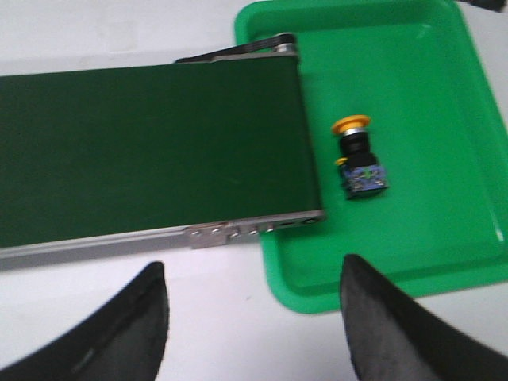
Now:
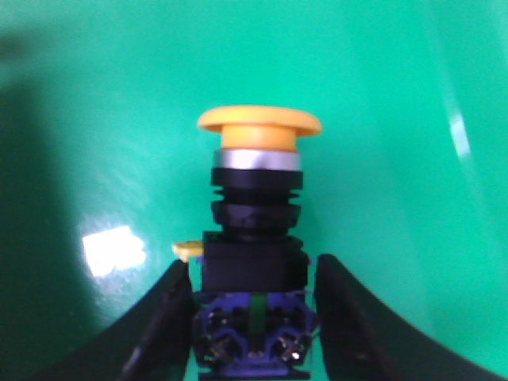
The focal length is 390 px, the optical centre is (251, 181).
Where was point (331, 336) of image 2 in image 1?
on the gripper
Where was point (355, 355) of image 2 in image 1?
on the gripper
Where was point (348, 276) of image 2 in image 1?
on the gripper
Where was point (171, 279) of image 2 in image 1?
on the gripper
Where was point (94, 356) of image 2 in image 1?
on the gripper
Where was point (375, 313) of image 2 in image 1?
on the gripper
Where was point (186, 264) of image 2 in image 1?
on the gripper
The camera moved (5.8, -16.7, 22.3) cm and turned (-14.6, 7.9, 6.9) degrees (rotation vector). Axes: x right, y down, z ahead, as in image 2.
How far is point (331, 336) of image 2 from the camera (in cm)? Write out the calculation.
Same point in image 1: it moves with the camera, so can't triangulate
Depth by eye ≈ 9.8 cm
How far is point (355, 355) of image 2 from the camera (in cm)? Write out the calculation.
Same point in image 1: it moves with the camera, so can't triangulate
Depth by eye ≈ 7.9 cm
